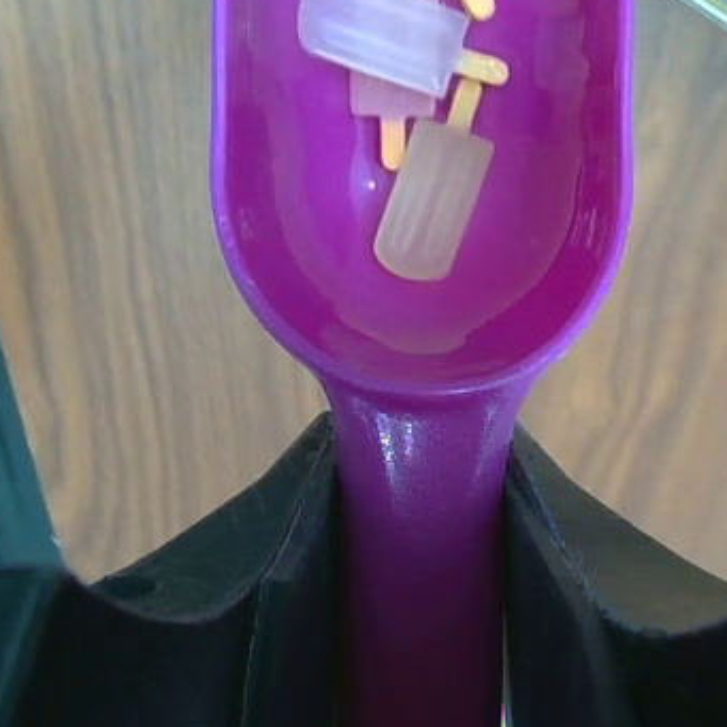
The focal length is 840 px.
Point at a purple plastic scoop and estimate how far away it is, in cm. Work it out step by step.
Location: (421, 465)
Edges: (253, 309), (594, 312)
Size in pixels = sqrt((594 - 253)^2 + (312 - 309)^2) = 341 px
Real size: about 4.6 cm
Depth = focal length * real size / size in pixels = 840 * 4.6 / 341 = 11.3 cm
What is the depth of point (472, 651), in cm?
11.5
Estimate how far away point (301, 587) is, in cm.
8.0
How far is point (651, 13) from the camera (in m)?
0.266
